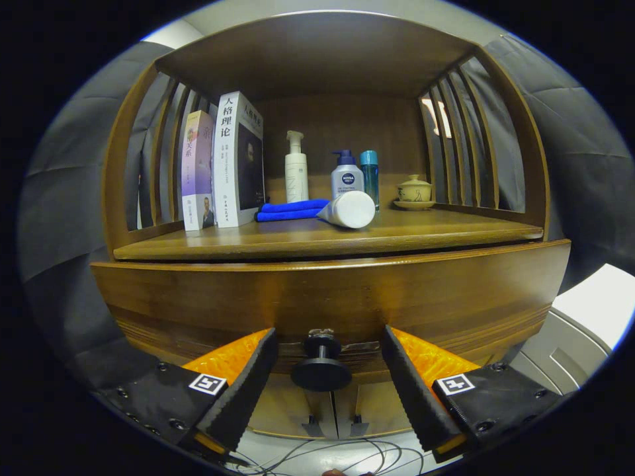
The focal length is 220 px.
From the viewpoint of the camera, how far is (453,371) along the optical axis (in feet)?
0.23

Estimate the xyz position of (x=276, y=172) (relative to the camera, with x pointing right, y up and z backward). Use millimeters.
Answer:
(-99, 180, -492)

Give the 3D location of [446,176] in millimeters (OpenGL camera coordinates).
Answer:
(271, 156, -388)

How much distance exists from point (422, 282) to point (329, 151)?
44.3cm

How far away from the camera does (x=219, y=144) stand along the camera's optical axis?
0.927ft

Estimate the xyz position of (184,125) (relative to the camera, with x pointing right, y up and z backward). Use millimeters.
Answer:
(-256, 244, -297)

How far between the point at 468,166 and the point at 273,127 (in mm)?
454

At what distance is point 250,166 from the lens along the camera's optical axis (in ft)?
1.19

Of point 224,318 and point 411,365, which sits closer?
point 411,365

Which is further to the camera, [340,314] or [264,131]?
[264,131]

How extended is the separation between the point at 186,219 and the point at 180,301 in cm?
20.5

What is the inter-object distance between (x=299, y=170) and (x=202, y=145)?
19.1 cm

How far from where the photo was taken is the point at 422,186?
1.240ft

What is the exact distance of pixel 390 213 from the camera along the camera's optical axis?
348mm

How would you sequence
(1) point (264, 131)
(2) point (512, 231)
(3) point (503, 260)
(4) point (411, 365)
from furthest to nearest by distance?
(1) point (264, 131) → (2) point (512, 231) → (3) point (503, 260) → (4) point (411, 365)

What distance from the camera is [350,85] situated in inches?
15.88

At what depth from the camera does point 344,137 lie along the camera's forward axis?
1.554 ft

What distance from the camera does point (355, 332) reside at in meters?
0.15

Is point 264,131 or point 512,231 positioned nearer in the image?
point 512,231

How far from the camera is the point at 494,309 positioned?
140 mm

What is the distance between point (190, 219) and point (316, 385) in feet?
1.04

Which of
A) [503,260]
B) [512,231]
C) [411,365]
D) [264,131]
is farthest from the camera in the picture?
[264,131]

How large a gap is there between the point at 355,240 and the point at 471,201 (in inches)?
11.93
